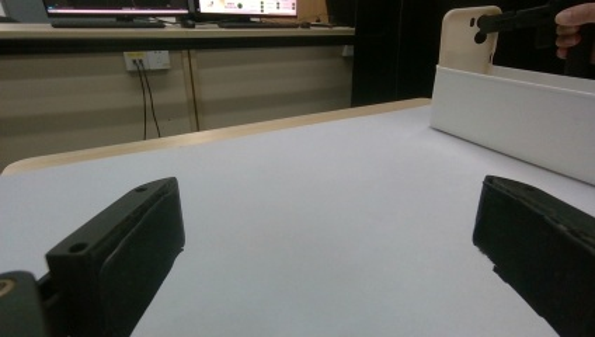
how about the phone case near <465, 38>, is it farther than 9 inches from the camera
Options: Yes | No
Yes
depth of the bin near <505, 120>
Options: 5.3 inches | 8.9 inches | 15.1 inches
15.1 inches
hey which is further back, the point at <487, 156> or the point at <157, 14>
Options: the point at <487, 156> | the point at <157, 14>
the point at <157, 14>
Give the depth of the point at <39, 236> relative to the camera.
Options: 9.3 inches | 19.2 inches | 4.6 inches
9.3 inches
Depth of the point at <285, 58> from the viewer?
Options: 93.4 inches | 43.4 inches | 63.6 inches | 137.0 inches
63.6 inches
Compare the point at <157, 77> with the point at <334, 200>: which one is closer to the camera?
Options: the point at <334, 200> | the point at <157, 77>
the point at <334, 200>
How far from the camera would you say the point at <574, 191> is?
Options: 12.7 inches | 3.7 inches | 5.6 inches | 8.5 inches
12.7 inches
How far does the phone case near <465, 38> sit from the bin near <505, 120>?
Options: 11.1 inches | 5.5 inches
5.5 inches
